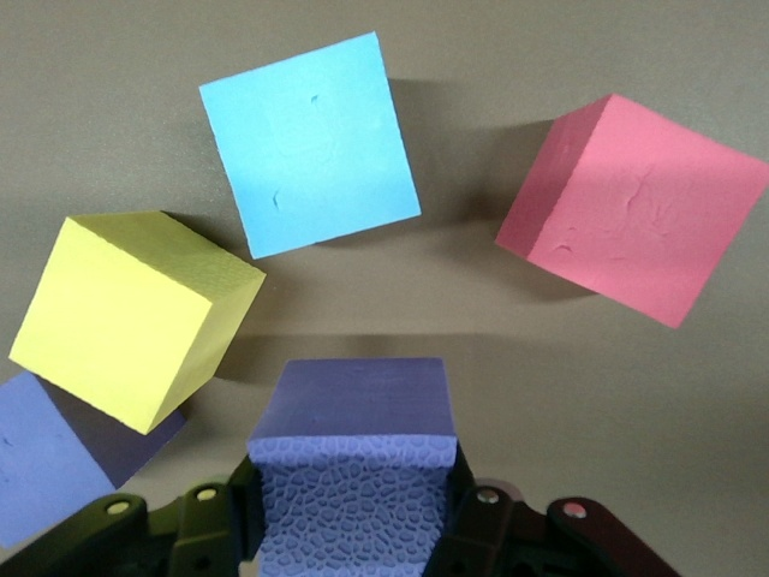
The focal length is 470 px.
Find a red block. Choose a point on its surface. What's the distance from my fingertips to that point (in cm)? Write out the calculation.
Where the fingertips would meet: pixel (359, 469), depth ≈ 16.4 cm
Red block: pixel (636, 208), depth ≈ 15.3 cm
Forward = object depth - fingertip depth = 15.3 - 16.4 = -1.1 cm
Right of the fingertips ≈ 9.2 cm
Down from the fingertips ≈ -9.0 cm
Distance = √(forward² + right² + down²) = √((-1.1)² + 9.2² + (-9.0)²) = 12.9 cm
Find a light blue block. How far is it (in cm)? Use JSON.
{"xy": [310, 143], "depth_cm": 15.4}
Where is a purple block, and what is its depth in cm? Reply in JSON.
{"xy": [355, 457], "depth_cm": 12.8}
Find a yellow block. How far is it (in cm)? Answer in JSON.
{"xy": [126, 313], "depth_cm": 16.7}
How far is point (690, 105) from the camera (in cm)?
20.0
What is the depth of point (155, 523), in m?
0.111
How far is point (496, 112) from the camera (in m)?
0.204
